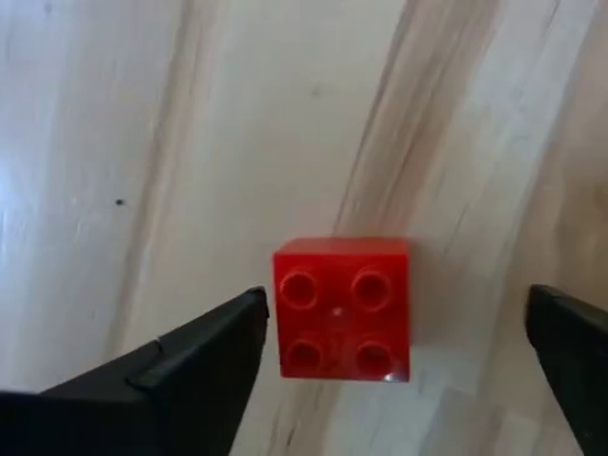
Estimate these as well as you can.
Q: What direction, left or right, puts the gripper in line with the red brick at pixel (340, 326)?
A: Left.
